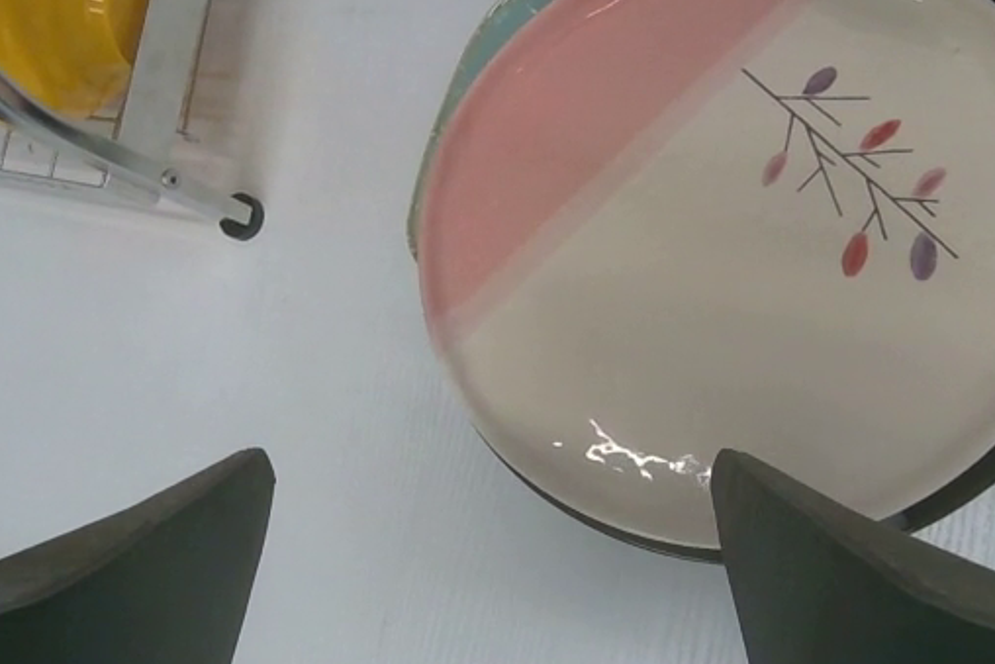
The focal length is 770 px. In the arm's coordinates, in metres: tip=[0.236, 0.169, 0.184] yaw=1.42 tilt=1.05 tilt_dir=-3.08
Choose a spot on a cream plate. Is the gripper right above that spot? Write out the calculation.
Cream plate: pixel (760, 200)
Spot straight below the gripper: (607, 480)
Gap right in the image ≈ 0.053 m
Gap up in the image ≈ 0.092 m
Image right, in the arm's axes = (cos(yaw), sin(yaw)) = (cos(1.42), sin(1.42)) = (0.150, 0.989)
Image up, in the arm's axes = (-sin(yaw), cos(yaw)) = (-0.989, 0.150)
Move = gap right · image right + gap up · image up = 0.053 · (0.150, 0.989) + 0.092 · (-0.989, 0.150) = (-0.083, 0.066) m
Goal = tip + move = (0.236, 0.169) + (-0.083, 0.066) = (0.153, 0.235) m
Length of the move = √((-0.083)² + 0.066²) = 0.106 m
Lined up (within 0.02 m)? 0.106 ≥ 0.02, so no
